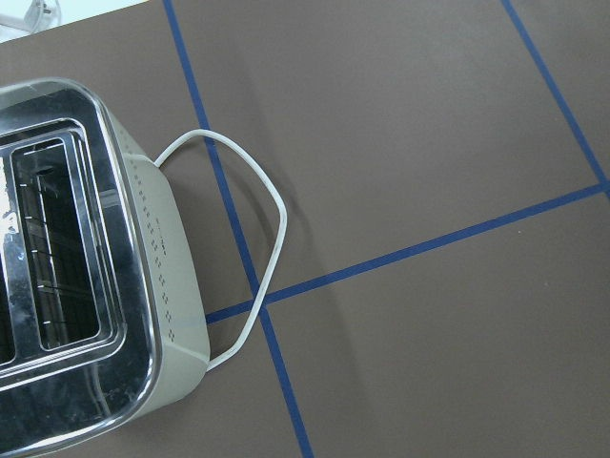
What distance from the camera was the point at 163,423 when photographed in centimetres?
43.0

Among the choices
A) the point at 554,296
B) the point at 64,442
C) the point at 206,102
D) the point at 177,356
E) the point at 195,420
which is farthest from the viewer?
the point at 206,102

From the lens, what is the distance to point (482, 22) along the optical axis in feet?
1.798

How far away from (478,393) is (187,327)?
10.72 inches

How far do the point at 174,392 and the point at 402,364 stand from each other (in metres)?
0.205

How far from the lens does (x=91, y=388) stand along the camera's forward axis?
273 mm

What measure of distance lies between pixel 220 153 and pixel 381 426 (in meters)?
0.321

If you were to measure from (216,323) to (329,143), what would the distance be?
0.722 ft

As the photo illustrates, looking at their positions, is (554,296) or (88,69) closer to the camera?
(554,296)

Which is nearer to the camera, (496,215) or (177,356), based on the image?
(177,356)

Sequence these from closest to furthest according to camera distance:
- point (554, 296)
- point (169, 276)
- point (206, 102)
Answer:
point (169, 276) → point (554, 296) → point (206, 102)

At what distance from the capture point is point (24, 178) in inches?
13.09

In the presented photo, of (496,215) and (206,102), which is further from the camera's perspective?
(206,102)

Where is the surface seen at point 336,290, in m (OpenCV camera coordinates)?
(-0.007, 0.061, 0.463)

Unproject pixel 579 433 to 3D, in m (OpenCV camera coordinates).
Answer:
(0.219, 0.191, 0.431)

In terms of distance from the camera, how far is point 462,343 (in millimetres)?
451

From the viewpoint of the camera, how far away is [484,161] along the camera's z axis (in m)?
0.500

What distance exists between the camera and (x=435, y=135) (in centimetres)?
50.8

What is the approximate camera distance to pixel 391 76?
20.76 inches

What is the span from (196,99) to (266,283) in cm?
22.3

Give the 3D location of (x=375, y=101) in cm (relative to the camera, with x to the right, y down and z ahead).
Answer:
(3.4, -14.1, 51.9)

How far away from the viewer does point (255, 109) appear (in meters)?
0.515

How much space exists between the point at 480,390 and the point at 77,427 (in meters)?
0.334
